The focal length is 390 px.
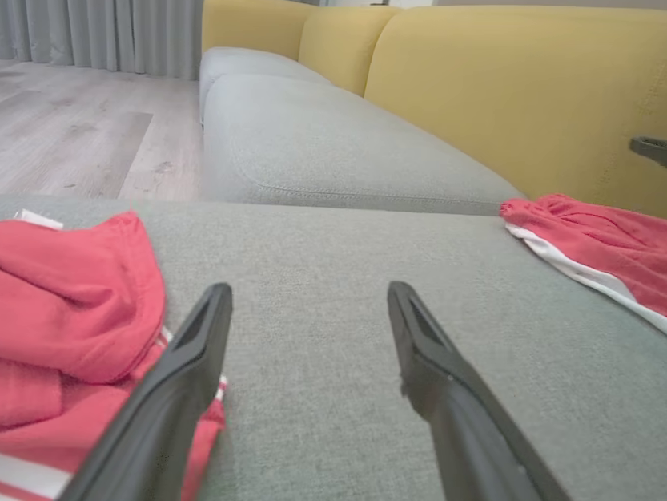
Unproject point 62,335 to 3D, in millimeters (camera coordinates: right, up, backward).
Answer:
(-119, -37, -161)

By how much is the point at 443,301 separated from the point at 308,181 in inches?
14.07

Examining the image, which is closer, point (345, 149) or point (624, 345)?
point (624, 345)

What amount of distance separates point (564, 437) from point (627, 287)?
19.0 cm

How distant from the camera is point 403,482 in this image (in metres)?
0.162

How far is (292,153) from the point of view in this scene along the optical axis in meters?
0.642

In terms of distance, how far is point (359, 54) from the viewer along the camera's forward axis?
1.609 metres

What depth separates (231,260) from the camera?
0.923 ft

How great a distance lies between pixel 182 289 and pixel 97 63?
11.719ft

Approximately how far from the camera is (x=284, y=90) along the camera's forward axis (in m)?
1.123

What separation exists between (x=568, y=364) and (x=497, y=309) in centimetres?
5.5

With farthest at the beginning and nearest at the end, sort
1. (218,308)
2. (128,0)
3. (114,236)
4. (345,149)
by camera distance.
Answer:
(128,0) > (345,149) > (114,236) > (218,308)

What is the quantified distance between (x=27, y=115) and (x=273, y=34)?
58.36 inches

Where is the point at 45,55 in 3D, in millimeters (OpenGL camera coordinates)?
(-2186, 1487, -2829)

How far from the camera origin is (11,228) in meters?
0.211

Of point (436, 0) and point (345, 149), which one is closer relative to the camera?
point (345, 149)

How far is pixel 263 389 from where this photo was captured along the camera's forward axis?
0.616ft

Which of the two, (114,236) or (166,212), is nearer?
(114,236)

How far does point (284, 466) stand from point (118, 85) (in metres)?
3.020

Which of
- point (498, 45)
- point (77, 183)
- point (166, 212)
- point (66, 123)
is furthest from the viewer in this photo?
point (66, 123)

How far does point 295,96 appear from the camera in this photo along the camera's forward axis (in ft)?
3.427

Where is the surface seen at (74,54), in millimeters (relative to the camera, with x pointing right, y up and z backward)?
(-1988, 1514, -2887)

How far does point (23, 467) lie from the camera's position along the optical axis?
12.5cm
